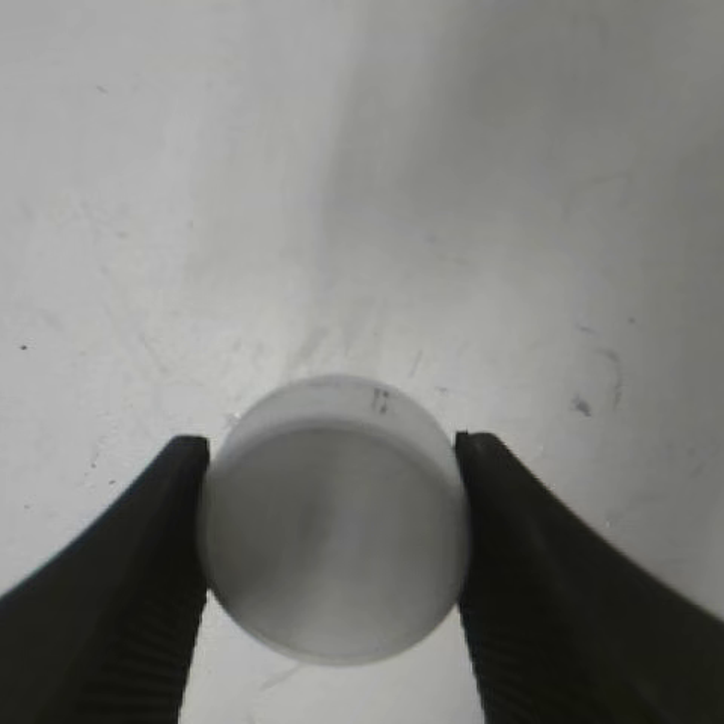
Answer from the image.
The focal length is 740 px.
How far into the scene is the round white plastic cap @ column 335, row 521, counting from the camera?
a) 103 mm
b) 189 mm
a
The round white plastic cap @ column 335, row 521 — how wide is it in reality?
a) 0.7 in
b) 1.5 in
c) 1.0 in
b
